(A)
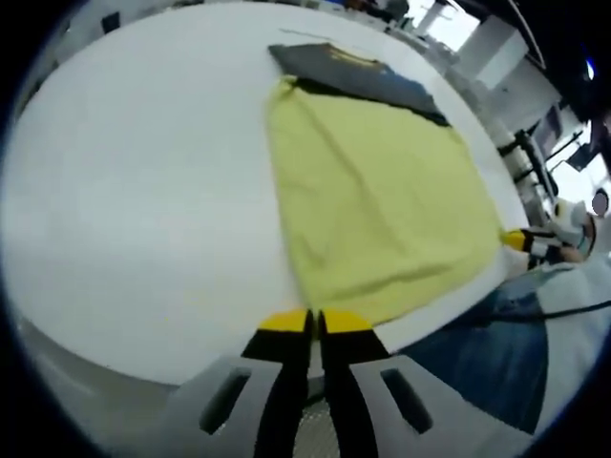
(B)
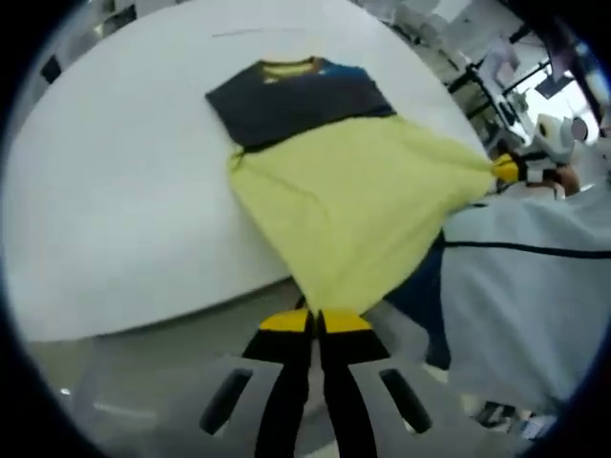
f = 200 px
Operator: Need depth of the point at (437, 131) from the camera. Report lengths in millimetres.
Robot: Approximately 399 mm.
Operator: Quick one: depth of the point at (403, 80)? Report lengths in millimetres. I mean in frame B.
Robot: Approximately 417 mm.
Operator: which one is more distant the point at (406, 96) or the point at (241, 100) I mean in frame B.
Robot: The point at (406, 96).
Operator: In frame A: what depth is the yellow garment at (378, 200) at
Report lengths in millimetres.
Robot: Approximately 173 mm.
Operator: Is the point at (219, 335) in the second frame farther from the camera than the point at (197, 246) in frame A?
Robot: Yep.
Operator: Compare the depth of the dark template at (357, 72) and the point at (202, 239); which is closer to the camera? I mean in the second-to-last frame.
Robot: The point at (202, 239).
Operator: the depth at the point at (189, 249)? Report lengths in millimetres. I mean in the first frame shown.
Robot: Approximately 114 mm.
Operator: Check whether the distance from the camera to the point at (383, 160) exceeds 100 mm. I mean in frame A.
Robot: Yep.
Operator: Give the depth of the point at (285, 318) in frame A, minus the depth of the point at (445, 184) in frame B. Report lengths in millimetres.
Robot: -119 mm.
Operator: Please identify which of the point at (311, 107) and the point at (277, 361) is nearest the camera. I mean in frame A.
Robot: The point at (277, 361).
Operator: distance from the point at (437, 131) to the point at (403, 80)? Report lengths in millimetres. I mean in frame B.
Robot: Approximately 177 mm.
